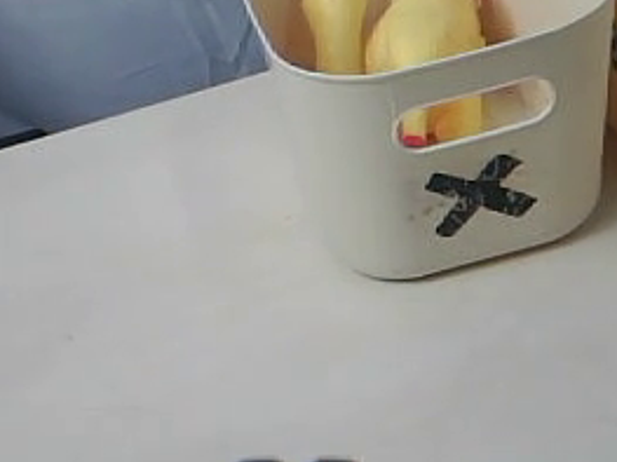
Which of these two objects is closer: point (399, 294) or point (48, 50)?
point (399, 294)

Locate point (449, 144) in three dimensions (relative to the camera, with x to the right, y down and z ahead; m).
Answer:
(0.068, -0.042, 0.562)

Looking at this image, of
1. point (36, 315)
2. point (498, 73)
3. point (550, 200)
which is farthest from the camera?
point (36, 315)

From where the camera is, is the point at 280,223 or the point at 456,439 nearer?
the point at 456,439

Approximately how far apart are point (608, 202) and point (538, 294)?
0.08 metres

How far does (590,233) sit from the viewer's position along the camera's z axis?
64.3 cm

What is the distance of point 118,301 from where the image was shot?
66.4cm

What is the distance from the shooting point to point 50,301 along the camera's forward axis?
67.4cm

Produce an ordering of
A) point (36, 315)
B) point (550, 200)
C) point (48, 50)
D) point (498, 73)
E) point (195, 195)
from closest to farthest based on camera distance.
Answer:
point (498, 73), point (550, 200), point (36, 315), point (195, 195), point (48, 50)

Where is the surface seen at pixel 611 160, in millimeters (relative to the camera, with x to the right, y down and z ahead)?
(179, -42, 688)

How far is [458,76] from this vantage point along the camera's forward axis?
0.54 metres

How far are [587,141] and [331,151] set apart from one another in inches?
5.34

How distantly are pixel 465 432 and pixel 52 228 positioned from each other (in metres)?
0.31

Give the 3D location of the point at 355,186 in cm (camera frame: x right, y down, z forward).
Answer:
(2.4, -2.3, 58.7)

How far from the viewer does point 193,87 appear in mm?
993

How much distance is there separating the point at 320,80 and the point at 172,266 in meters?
0.19

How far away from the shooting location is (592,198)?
639 millimetres

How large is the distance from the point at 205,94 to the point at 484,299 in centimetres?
29.4

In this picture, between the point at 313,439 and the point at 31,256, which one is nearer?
the point at 313,439

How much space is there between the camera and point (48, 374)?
2.061 feet

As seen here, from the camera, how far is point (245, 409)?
1.917ft

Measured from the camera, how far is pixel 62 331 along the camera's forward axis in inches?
25.69

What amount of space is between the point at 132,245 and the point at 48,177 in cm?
10.8
